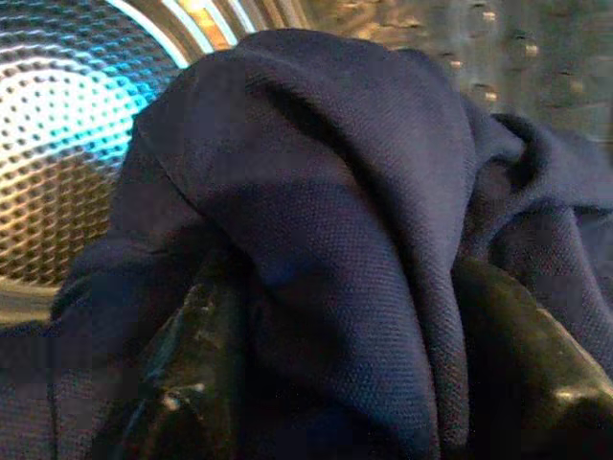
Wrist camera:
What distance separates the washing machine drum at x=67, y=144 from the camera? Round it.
0.41 m.
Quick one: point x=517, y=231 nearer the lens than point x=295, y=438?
No.
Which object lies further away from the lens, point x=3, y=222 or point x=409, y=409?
Point x=3, y=222.
